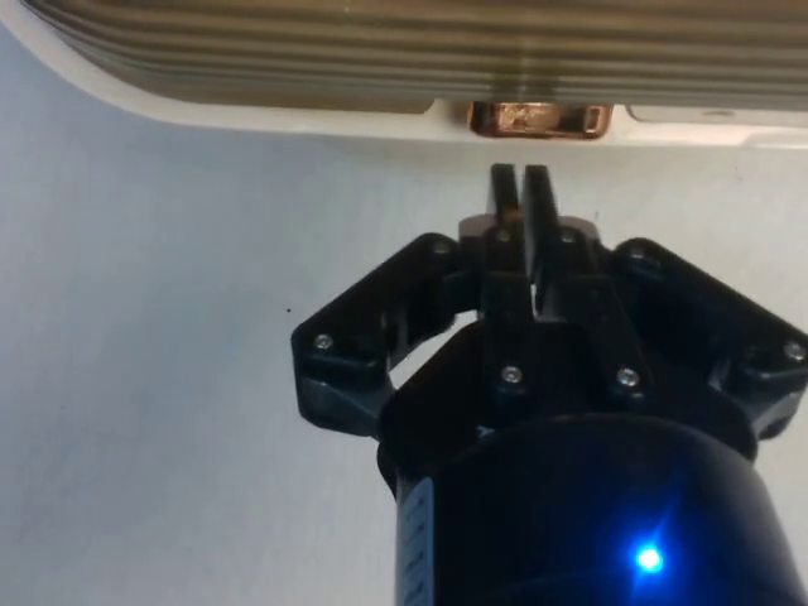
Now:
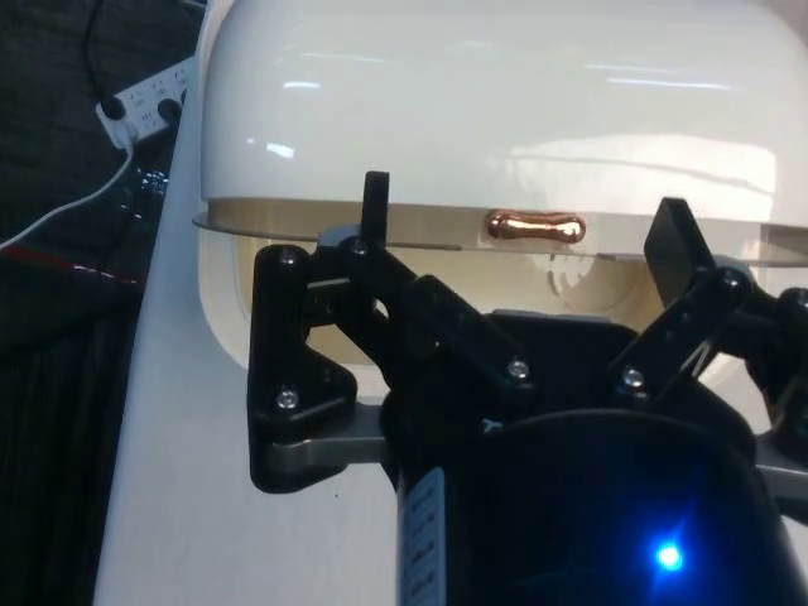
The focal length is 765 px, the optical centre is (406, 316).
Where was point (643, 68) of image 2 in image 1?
out of view
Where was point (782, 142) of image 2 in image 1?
out of view
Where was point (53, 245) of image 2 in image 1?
out of view
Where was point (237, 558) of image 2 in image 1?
[146, 399]
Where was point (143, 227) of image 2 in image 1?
out of view
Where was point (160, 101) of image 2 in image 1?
out of view
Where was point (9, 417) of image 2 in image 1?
out of view
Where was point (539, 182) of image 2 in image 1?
out of view
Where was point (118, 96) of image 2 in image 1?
out of view
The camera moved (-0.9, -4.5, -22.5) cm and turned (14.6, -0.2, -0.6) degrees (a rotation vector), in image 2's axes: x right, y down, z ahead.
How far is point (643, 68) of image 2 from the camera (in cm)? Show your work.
Same point in image 1: out of view, so can't triangulate
Estimated depth ≈ 35.5 cm
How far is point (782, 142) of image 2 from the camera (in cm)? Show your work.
Same point in image 1: out of view, so can't triangulate
Estimated depth ≈ 36.2 cm
